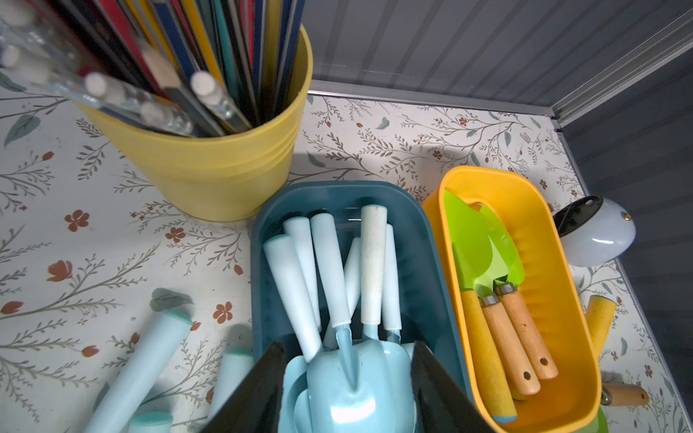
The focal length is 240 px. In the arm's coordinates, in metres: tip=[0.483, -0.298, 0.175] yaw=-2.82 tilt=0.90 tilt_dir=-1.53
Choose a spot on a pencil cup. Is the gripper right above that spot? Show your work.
Pencil cup: pixel (217, 176)
Where the gripper would land: (298, 337)
Error right in the image ≈ -0.061 m
Error up in the image ≈ 0.076 m
Image right, in the arm's axes = (cos(yaw), sin(yaw)) = (cos(-2.82), sin(-2.82)) = (-0.949, -0.316)
Image up, in the arm's axes = (-sin(yaw), cos(yaw)) = (0.316, -0.949)
Move = error right × image right + error up × image up = -0.061 × (-0.949, -0.316) + 0.076 × (0.316, -0.949) = (0.082, -0.053) m
Goal = tip + move = (0.483, -0.298) + (0.082, -0.053) = (0.565, -0.351) m
Distance to move = √(0.082² + (-0.053)²) = 0.098 m
Lined up (within 0.02 m)? 0.098 ≥ 0.02, so no
